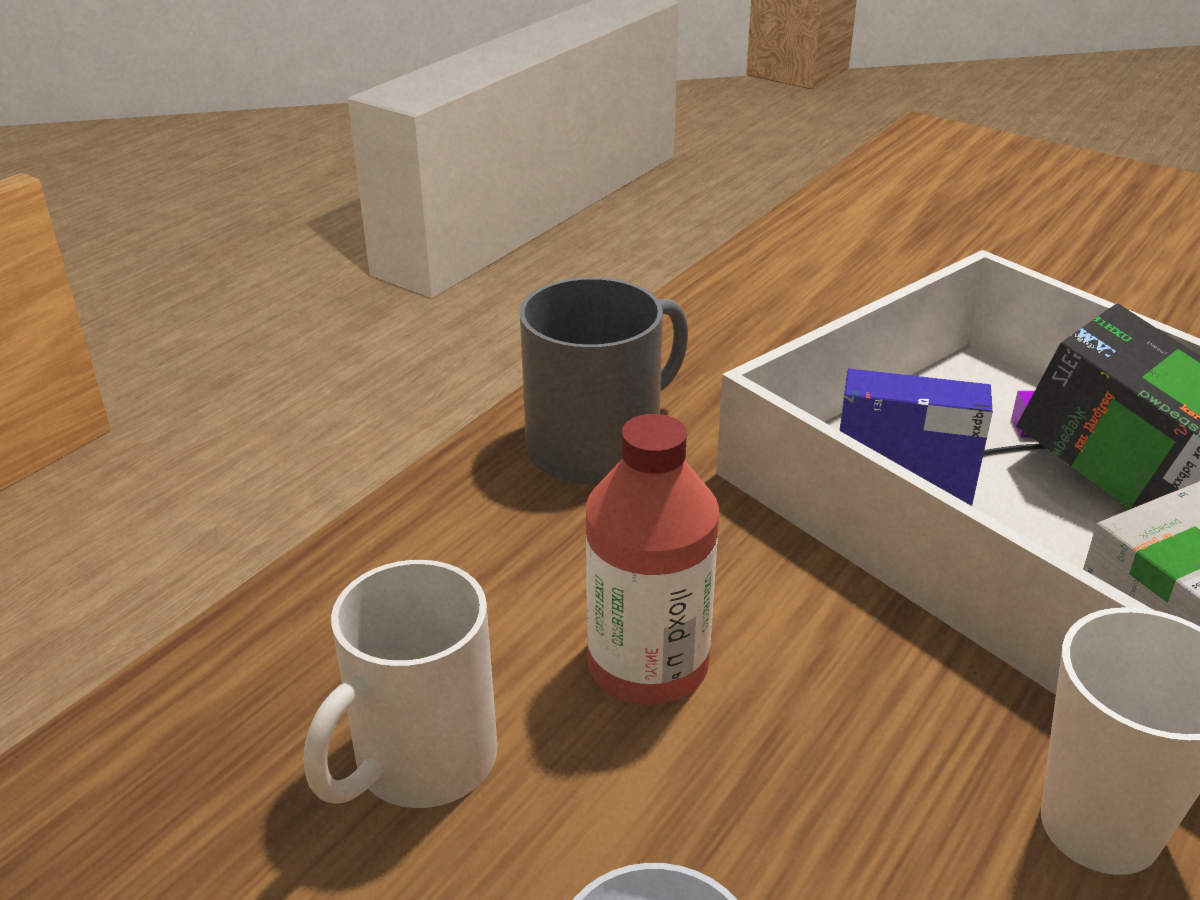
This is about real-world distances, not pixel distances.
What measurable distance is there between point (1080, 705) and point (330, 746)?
0.347 meters

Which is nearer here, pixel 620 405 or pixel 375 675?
pixel 375 675

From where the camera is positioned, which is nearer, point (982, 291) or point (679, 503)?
point (679, 503)

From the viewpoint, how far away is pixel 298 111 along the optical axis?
327.1cm

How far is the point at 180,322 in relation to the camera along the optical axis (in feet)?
7.702

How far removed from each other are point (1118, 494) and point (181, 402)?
173.0cm

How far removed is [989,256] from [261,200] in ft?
7.364

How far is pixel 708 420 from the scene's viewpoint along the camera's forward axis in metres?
0.836

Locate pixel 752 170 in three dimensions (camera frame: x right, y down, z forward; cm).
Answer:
(36.5, -66.9, 293.6)

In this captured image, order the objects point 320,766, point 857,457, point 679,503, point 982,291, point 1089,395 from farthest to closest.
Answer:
point 982,291 > point 1089,395 > point 857,457 > point 679,503 > point 320,766

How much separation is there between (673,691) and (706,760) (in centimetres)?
4.2

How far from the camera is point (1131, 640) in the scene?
541 mm

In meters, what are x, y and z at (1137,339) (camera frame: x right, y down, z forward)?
(0.321, -0.066, 0.732)

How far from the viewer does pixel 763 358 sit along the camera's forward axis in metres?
0.758

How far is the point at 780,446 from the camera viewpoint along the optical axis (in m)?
0.726

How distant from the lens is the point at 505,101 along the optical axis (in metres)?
2.396

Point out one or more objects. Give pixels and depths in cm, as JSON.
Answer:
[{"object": "bottle", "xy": [650, 567], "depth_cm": 57.2}]

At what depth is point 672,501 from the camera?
22.33 inches
